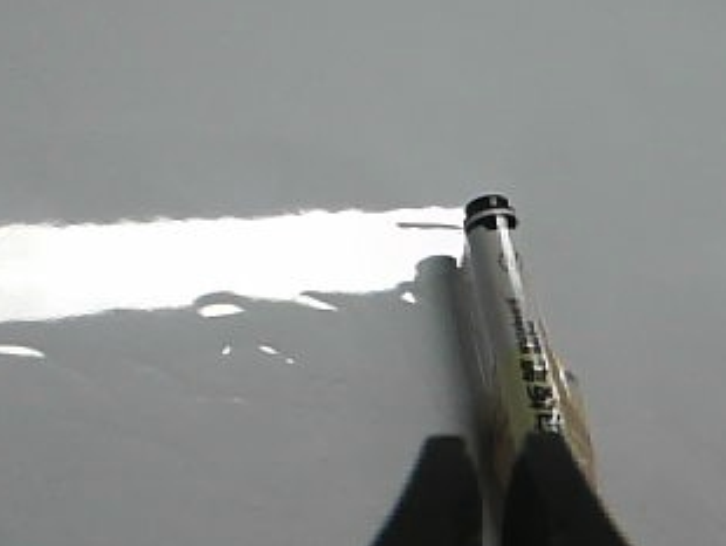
Operator: Can you tell how far pixel (x=483, y=228) is from the camera? Report lengths in inches. A rough figure will do. Number only.
Robot: 12
Operator: Depth reading at pixel (x=85, y=497)? Report lengths in inches. A rough figure will do. Number only.
Robot: 11
Operator: Tell me the distance between the camera and pixel (x=415, y=26). Report lengths in inches. A rough figure will do. Number only.
Robot: 15
Operator: What's the distance to pixel (x=293, y=495) from the camera position? Report lengths in inches. A rough figure will do. Number only.
Robot: 11
Operator: Is pixel (x=659, y=240) nearer to the point the photo was taken from than pixel (x=244, y=214)? (Y/N)
Robot: N
Operator: In this picture, how far from the camera is pixel (x=633, y=190)? Report lengths in inches. A rough figure will do. Number only.
Robot: 15
Operator: How far is it from pixel (x=633, y=190) over to pixel (x=85, y=497)? Report lengths in inches. A rough figure will do. Number only.
Robot: 8
